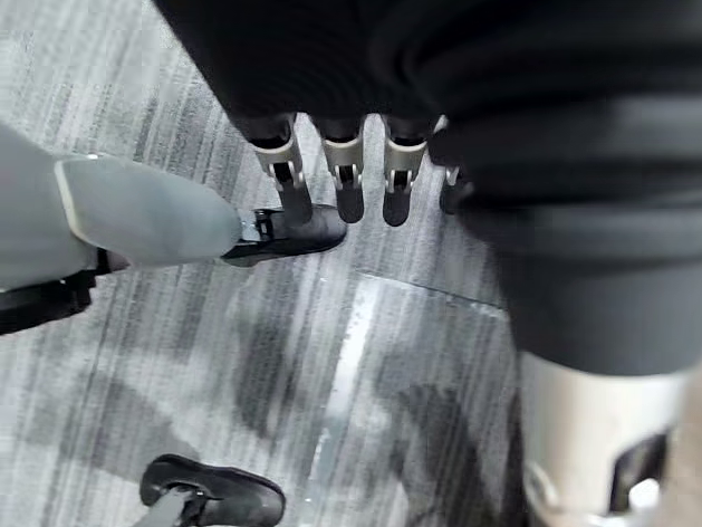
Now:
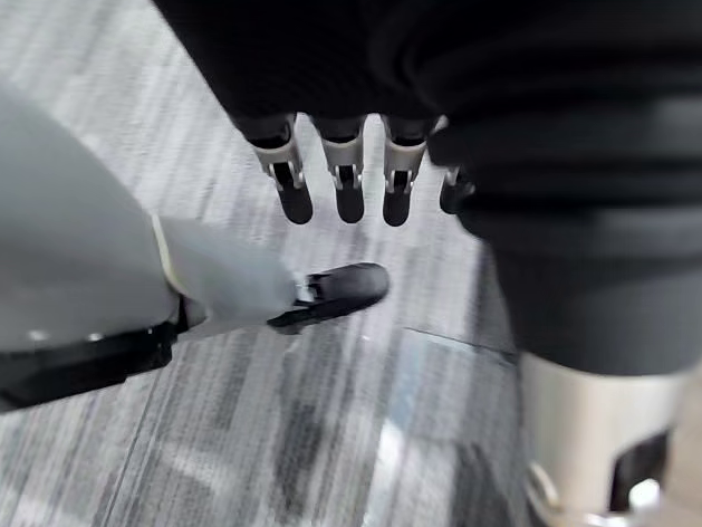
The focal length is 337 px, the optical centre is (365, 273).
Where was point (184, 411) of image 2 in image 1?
[142, 347]
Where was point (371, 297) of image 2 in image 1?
[325, 239]
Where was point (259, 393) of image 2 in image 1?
[217, 331]
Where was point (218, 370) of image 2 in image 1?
[174, 308]
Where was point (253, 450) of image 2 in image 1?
[214, 383]
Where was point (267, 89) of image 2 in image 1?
on the gripper
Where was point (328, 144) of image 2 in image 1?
on the gripper
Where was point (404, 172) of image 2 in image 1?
on the gripper
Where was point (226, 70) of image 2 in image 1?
on the gripper
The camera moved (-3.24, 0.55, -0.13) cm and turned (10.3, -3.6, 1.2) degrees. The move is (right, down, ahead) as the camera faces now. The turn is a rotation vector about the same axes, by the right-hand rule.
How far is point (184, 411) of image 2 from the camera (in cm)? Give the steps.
In image 1: (142, 347)
Lens distortion: small
Corrected for the turn = (142, 347) rotated by (-10.3, 3.6, -1.2) degrees = (162, 414)
Parallax in x = 162 - 184 = -22 px
Pixels from centre = 162 - 365 = -203 px
Depth = (focal length · move right - pixels from centre · move ahead) / parallax = (337 · (-3.24) - (-203) · (-0.13)) / (-22) = (-1091.88 - 26.39) / (-22) = -1118.27 / (-22) = 50.8 cm
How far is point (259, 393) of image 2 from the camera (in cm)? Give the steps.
In image 1: (217, 331)
Lens distortion: small
Corrected for the turn = (217, 331) rotated by (-10.3, 3.6, -1.2) degrees = (237, 397)
Parallax in x = 237 - 259 = -22 px
Pixels from centre = 237 - 365 = -128 px
Depth = (focal length · move right - pixels from centre · move ahead) / parallax = (337 · (-3.24) - (-128) · (-0.13)) / (-22) = (-1091.88 - 16.64) / (-22) = -1108.52 / (-22) = 50.4 cm
